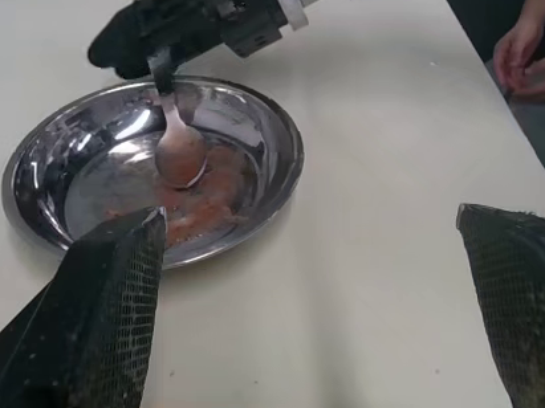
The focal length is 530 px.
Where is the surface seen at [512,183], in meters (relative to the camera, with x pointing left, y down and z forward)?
(-0.118, -0.010, 0.258)

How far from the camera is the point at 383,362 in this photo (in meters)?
0.19

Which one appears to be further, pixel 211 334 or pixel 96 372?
pixel 211 334

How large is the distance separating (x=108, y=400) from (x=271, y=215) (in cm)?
15.7

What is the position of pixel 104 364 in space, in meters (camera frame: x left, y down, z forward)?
(0.022, 0.021, 0.068)

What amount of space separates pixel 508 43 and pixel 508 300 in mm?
1098

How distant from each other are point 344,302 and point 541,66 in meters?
0.97

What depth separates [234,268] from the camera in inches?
8.92

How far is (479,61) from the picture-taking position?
1.122ft

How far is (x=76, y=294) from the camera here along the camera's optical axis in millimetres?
68

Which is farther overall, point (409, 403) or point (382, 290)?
point (382, 290)

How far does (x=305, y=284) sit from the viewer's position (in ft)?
0.72

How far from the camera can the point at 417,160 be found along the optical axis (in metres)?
0.27

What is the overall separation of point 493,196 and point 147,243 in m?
0.21

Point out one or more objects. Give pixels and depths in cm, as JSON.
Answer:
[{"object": "steel dish", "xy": [257, 194], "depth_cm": 24.4}, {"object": "spoon", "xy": [178, 139], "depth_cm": 26.1}]

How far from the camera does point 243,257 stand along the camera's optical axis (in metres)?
0.23

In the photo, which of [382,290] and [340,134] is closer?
[382,290]

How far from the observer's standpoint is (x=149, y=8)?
0.876 feet
